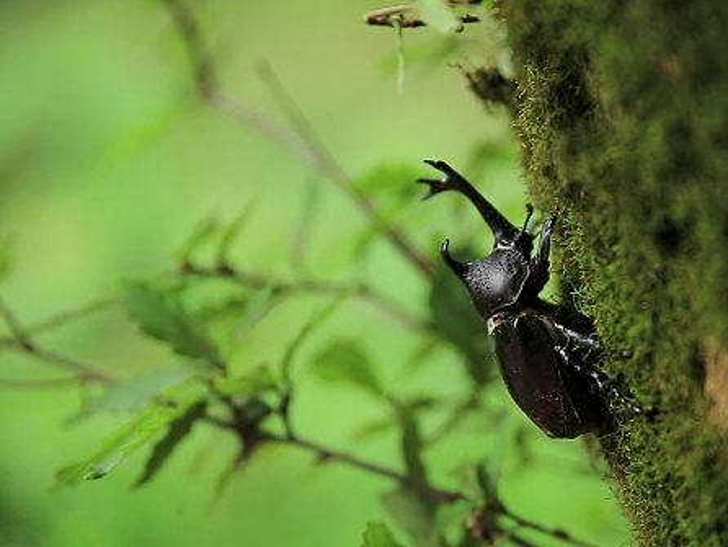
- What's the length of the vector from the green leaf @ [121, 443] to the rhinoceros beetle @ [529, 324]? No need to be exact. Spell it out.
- Four inches.
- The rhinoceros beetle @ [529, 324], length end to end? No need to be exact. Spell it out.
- Three inches.
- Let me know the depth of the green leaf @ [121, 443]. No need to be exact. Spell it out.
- Fourteen inches.
